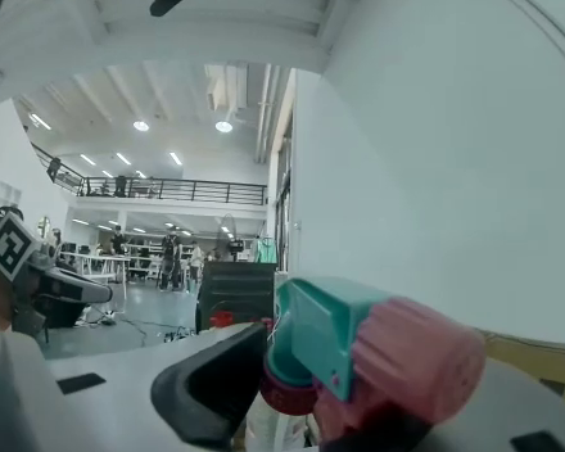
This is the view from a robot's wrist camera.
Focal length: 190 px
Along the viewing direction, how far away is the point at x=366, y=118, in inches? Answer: approx. 30.5 in
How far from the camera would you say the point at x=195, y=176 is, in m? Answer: approx. 6.038 m
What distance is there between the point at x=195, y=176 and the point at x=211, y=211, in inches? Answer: approx. 50.2 in
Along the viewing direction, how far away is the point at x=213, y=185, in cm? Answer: approx. 617.8 cm
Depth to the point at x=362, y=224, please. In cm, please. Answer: approx. 79.4 cm
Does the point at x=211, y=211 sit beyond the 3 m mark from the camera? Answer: yes
